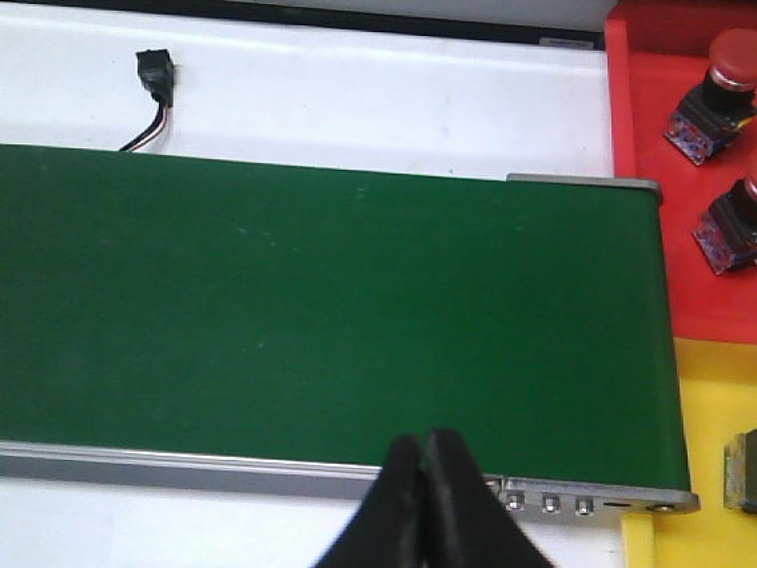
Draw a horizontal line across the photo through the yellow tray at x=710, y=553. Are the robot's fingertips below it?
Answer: no
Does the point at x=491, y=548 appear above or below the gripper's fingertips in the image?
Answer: below
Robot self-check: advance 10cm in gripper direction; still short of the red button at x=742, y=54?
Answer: yes
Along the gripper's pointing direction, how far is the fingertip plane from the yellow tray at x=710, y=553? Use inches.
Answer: 6.3
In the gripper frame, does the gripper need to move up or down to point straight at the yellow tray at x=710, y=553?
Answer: down
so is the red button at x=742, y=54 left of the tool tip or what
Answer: no
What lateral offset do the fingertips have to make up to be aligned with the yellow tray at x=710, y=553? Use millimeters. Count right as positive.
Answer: +134
